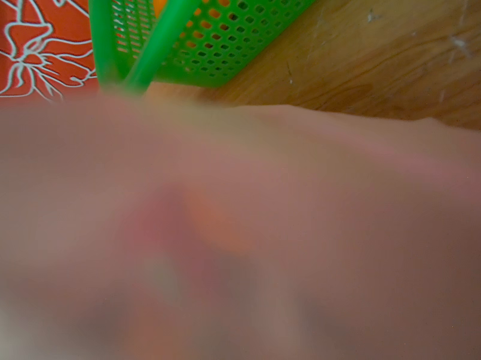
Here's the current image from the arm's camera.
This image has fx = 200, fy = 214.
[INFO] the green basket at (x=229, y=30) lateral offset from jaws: Right by 1.2 cm
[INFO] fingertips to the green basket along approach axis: 9.1 cm
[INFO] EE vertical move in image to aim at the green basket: Up
